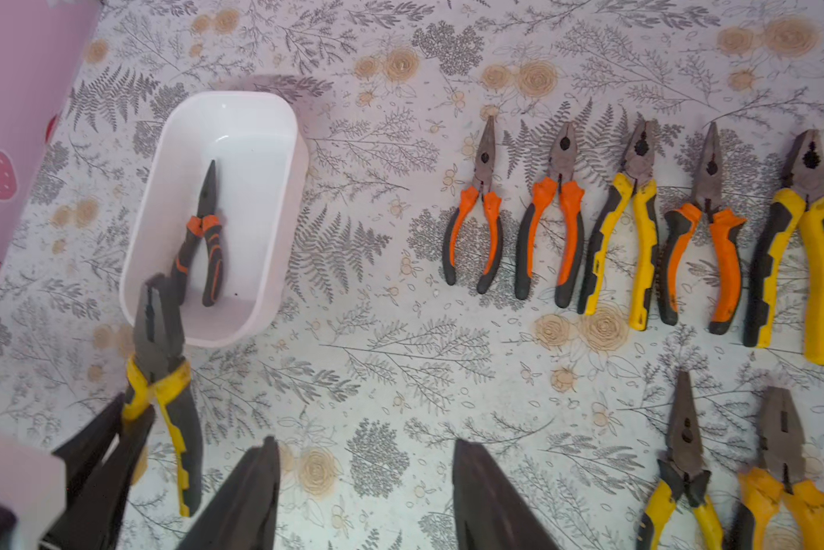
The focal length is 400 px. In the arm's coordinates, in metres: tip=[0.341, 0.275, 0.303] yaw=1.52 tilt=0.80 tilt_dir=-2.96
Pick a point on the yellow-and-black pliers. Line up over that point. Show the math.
Yellow-and-black pliers: at (803, 199)
Going straight down, the gripper lands at: (432, 407)
Error right in the picture ≈ 0.301 m
Error up in the picture ≈ 0.153 m
Picture right, in the arm's axes = (cos(yaw), sin(yaw)) = (cos(1.52), sin(1.52)) = (0.051, 0.999)
Picture up, in the arm's axes = (-sin(yaw), cos(yaw)) = (-0.999, 0.051)
Move = error right × picture right + error up × picture up = 0.301 × (0.051, 0.999) + 0.153 × (-0.999, 0.051) = (-0.137, 0.309) m
New position = tip + move = (0.341, 0.275) + (-0.137, 0.309) = (0.204, 0.584) m
Distance to move = √((-0.137)² + 0.309²) = 0.338 m
Lined up already (within 0.02 m)? 0.338 ≥ 0.02, so no
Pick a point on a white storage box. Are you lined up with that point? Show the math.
White storage box: at (237, 128)
Going straight down, the gripper lands at: (432, 407)
Error right in the picture ≈ -0.219 m
Error up in the picture ≈ 0.290 m
Picture right, in the arm's axes = (cos(yaw), sin(yaw)) = (cos(1.52), sin(1.52)) = (0.051, 0.999)
Picture up, in the arm's axes = (-sin(yaw), cos(yaw)) = (-0.999, 0.051)
Move = error right × picture right + error up × picture up = -0.219 × (0.051, 0.999) + 0.290 × (-0.999, 0.051) = (-0.301, -0.204) m
New position = tip + move = (0.341, 0.275) + (-0.301, -0.204) = (0.040, 0.071) m
Distance to move = √((-0.301)² + (-0.204)²) = 0.364 m
Lined up (within 0.02 m)? 0.364 ≥ 0.02, so no
